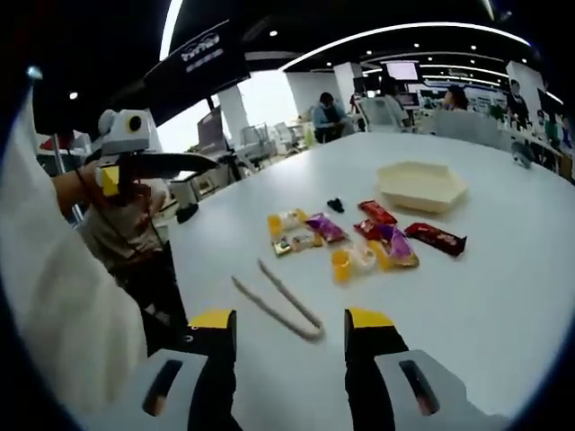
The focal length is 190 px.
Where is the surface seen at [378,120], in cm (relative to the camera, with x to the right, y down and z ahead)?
(89.5, -104.2, 159.5)

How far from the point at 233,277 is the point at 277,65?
18.502 feet

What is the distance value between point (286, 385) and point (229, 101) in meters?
4.926

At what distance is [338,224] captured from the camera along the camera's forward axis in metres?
0.307

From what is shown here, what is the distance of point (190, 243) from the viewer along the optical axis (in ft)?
1.299

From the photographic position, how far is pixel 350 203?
35.4 cm

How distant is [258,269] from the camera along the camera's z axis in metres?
0.267

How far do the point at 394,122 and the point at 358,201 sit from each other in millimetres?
1684

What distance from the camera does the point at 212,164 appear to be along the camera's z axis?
0.806ft

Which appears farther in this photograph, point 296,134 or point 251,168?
point 296,134

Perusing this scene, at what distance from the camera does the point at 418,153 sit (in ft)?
1.737

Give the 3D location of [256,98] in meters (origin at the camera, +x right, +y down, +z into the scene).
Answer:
(-0.862, -3.121, 3.985)

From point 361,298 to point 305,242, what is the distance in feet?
0.400

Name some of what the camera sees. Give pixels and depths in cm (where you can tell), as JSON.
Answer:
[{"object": "container", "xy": [422, 187], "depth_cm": 32.1}, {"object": "table", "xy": [504, 296]}, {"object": "sweets", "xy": [367, 228], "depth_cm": 25.9}]

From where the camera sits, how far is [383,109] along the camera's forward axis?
4.766 feet

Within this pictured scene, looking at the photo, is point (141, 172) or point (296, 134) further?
point (296, 134)

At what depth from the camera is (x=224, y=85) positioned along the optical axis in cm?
64.8

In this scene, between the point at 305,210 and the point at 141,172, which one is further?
the point at 305,210
